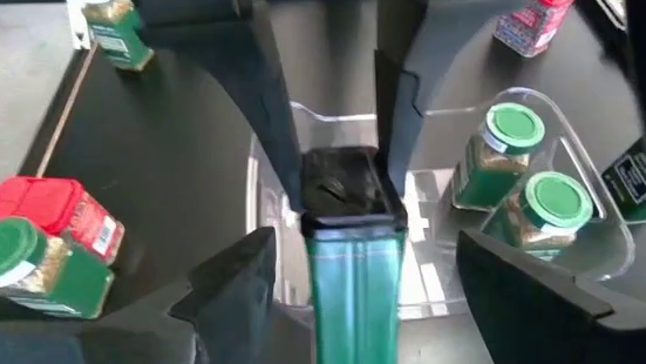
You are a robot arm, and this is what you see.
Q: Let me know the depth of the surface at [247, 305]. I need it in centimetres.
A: Estimated at 8.6 centimetres.
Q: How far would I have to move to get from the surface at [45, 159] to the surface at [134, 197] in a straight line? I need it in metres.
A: The distance is about 0.125 metres.
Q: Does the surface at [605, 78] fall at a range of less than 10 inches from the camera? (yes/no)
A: No.
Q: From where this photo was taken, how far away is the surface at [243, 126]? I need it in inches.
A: About 18.3 inches.
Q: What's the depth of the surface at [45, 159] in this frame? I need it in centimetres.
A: I'd estimate 43.9 centimetres.
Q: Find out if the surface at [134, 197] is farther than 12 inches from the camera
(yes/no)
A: Yes.
